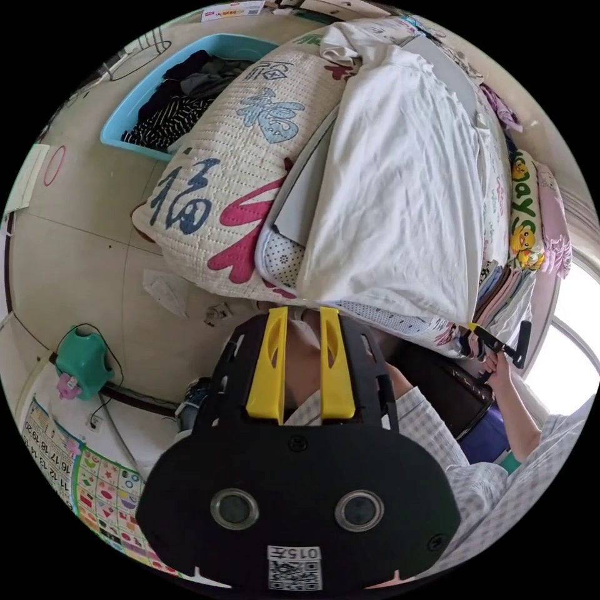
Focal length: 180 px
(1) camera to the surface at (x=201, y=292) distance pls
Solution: Roughly 63.9 centimetres.
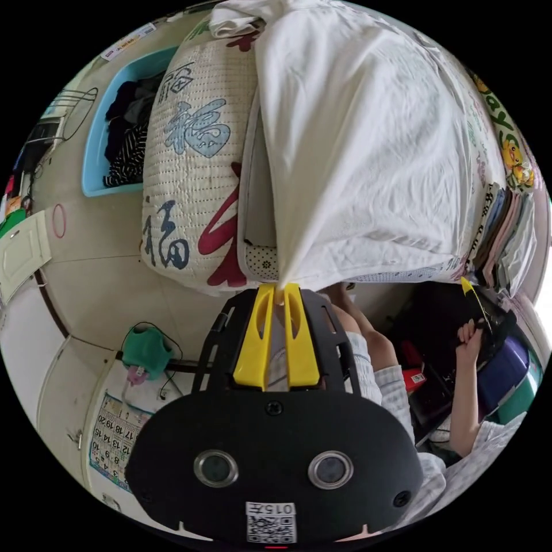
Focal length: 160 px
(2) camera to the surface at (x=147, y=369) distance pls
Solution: Roughly 68.1 centimetres.
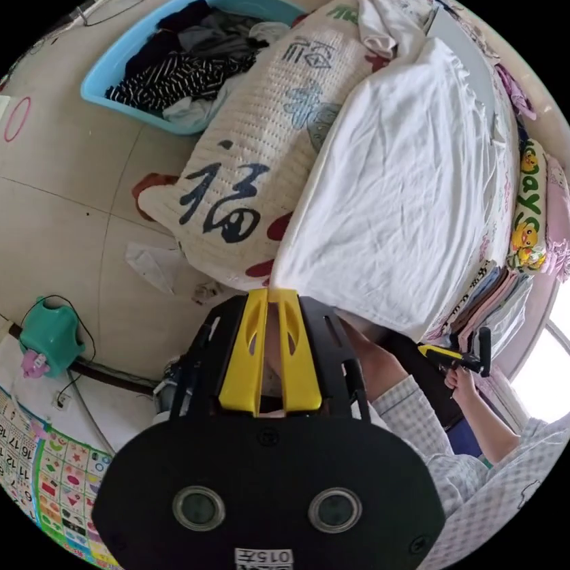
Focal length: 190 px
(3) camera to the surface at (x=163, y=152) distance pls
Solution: Roughly 44.0 centimetres.
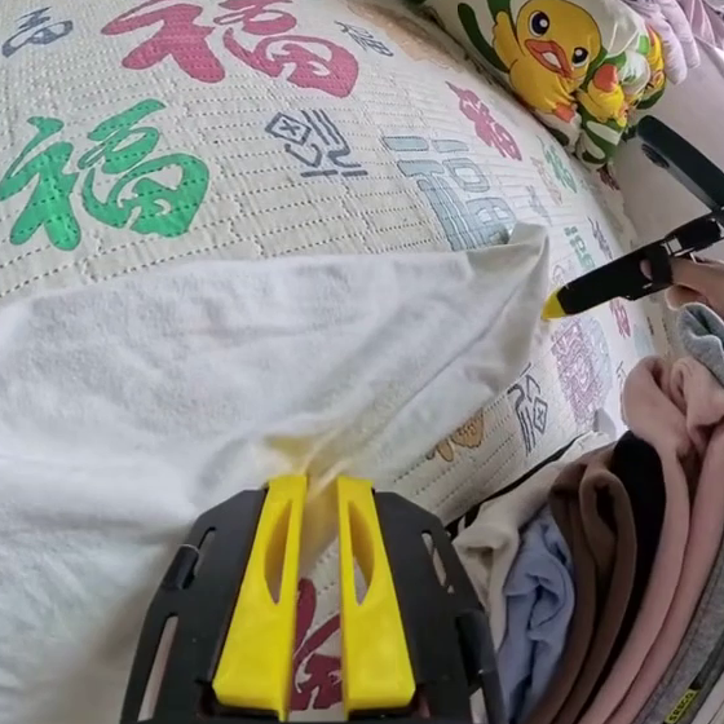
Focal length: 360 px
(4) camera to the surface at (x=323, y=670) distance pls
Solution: Roughly 10.2 centimetres.
